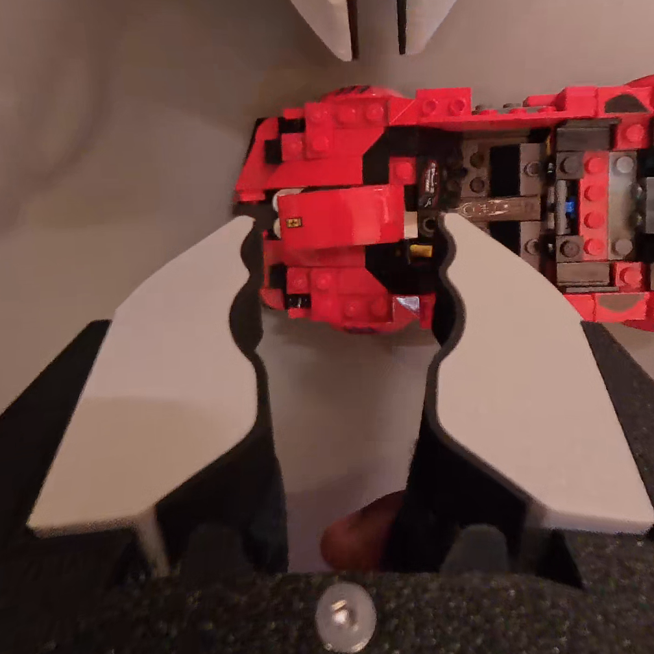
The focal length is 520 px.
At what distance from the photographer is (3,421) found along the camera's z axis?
7.9cm

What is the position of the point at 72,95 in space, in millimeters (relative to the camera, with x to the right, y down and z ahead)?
(-88, -82, 178)

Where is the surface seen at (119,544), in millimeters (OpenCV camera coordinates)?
(-23, 24, 65)

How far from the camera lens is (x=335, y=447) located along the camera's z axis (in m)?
0.193

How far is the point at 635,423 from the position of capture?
75 mm

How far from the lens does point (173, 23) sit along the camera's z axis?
6.58 inches

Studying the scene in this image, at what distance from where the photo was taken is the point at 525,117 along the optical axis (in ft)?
0.437

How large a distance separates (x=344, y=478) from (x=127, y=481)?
0.433ft

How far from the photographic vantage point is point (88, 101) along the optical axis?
17.8 centimetres

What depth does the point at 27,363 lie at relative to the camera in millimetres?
203

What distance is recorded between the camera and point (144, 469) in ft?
0.236

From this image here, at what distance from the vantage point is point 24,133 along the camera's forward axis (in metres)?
0.183

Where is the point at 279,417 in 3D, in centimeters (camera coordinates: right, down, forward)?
(-1.6, 3.0, 19.3)
